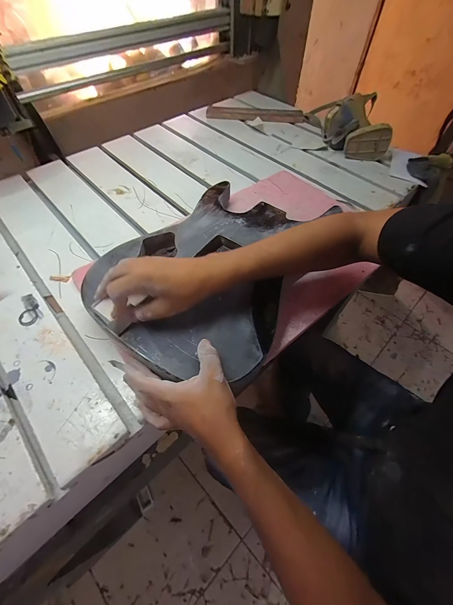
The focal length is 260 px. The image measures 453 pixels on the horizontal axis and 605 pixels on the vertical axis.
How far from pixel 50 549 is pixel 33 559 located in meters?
0.020

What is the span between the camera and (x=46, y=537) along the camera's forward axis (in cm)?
37.2

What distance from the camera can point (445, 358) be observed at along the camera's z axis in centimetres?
121.9

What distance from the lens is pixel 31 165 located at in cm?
76.0

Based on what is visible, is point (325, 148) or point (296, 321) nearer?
point (296, 321)

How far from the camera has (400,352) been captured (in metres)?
1.245

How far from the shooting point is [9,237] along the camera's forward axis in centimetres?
53.0

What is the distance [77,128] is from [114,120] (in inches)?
5.90

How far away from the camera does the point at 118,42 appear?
0.603 meters

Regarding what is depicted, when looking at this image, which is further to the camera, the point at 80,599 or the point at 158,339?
the point at 80,599

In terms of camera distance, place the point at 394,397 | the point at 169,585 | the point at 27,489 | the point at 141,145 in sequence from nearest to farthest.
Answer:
the point at 27,489, the point at 394,397, the point at 141,145, the point at 169,585

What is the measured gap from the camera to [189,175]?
0.660 metres

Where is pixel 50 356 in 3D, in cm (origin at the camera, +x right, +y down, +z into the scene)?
(-26.1, 8.0, 38.9)

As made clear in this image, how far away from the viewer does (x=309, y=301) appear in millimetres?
439

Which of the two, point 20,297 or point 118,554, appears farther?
point 118,554

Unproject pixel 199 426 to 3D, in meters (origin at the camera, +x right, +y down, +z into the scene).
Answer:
(-0.029, 0.134, 0.285)

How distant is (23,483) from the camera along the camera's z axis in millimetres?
303

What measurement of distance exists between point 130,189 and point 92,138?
1.922ft

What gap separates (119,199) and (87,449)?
0.507 metres

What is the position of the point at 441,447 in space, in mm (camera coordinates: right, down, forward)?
(370, 249, 452)

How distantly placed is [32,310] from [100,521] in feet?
1.214

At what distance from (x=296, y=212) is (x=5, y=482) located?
63.4 centimetres

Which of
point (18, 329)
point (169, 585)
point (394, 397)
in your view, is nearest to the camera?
point (18, 329)
